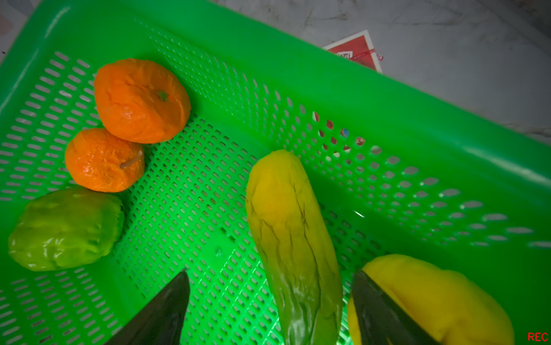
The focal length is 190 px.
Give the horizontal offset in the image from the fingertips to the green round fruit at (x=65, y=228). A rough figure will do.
164 mm left

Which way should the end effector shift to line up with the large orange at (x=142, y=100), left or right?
left

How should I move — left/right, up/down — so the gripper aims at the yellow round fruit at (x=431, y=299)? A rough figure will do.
75 mm right, then 2 mm down

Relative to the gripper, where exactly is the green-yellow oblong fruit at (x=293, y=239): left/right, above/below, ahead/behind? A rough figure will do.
14 mm right, then 4 mm up, then 22 mm forward

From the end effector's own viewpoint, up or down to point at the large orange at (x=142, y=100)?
up

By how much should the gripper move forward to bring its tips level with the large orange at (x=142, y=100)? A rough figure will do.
96 mm

